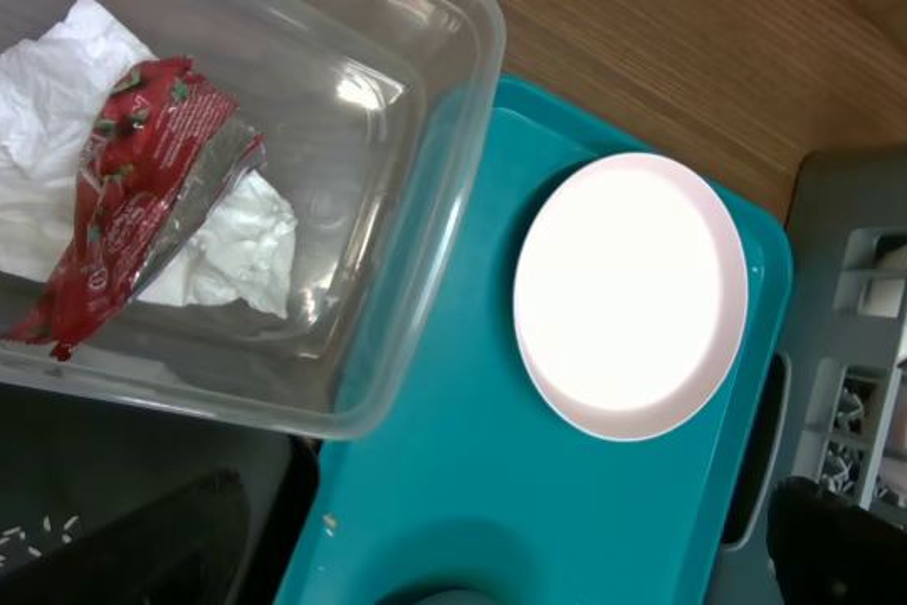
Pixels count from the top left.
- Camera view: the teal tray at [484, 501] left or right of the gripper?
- Left.
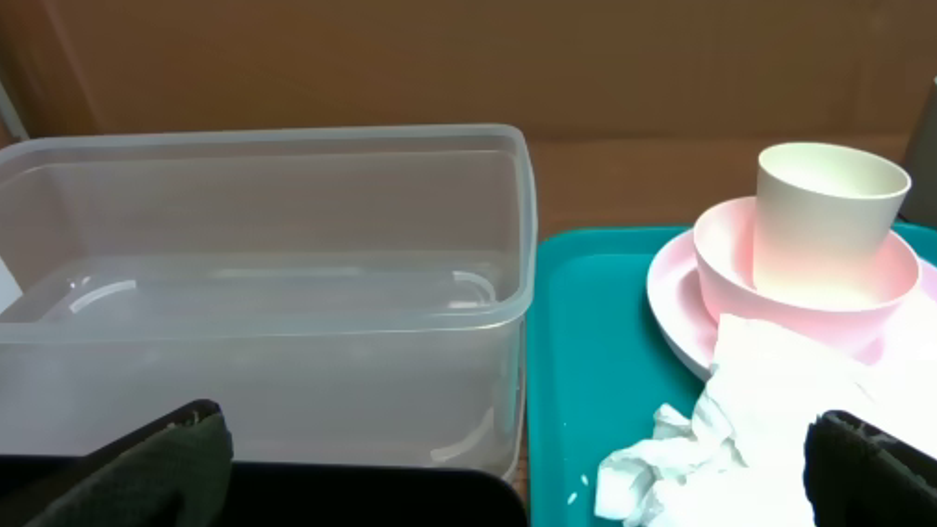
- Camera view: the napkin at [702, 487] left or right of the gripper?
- Right.
